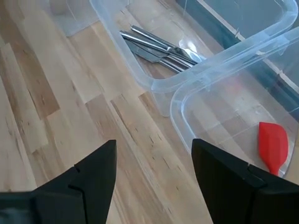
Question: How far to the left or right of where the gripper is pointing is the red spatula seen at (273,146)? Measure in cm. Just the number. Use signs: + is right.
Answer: +19

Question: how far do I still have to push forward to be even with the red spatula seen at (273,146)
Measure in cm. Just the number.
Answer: 16

